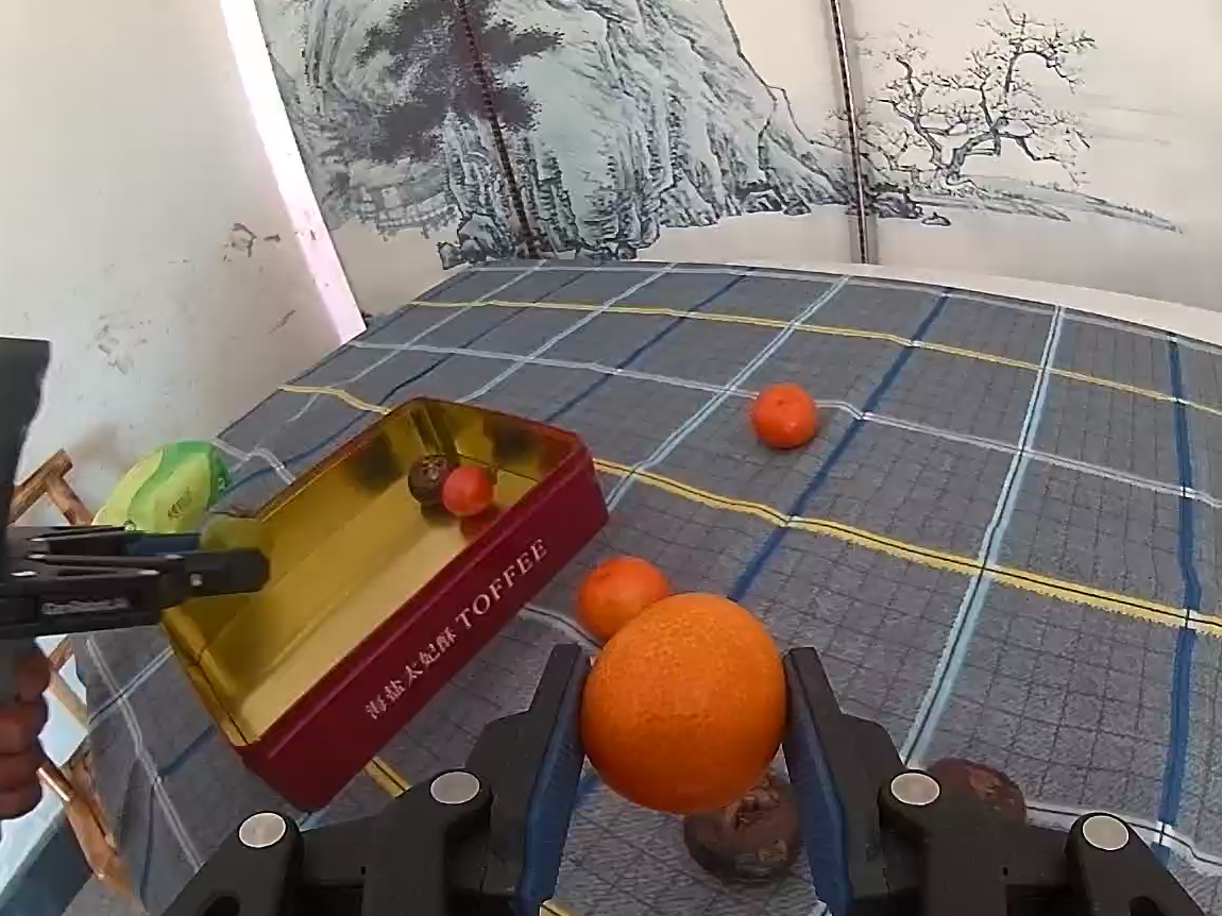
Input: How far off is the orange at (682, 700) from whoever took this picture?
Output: About 9.9 centimetres
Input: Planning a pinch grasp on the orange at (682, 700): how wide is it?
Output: About 3.4 centimetres
